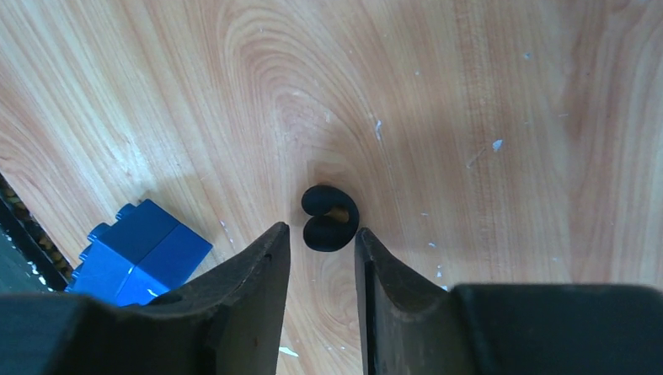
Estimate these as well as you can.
<question>How far are the spot at (606, 179) and the spot at (507, 250) from each other in cm? Tell me briefly.</question>
<answer>Around 4.1 cm.</answer>
<question>Along the viewing direction, how far away is the spot at (199, 190) in cm? Tell me briefly.</question>
<answer>Roughly 16.1 cm.</answer>
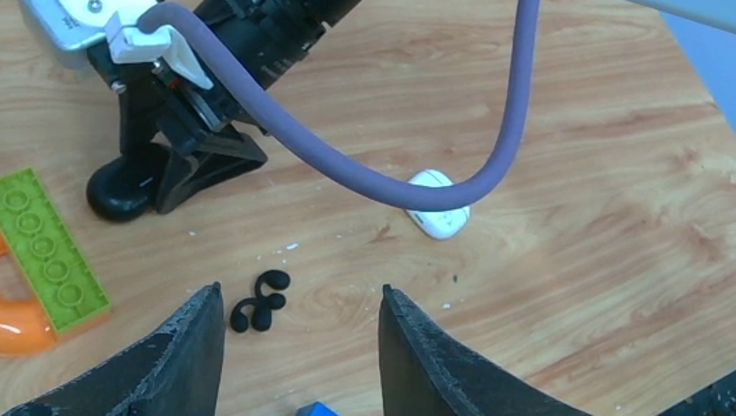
<question>How far are the spot at (72, 241) and the spot at (478, 64) from each other in cm? Tell me briefly.</question>
<answer>Around 41.2 cm.</answer>
<question>Along the viewing direction, how far away is the spot at (727, 389) in cm? Tell me briefly.</question>
<answer>Roughly 55.1 cm.</answer>
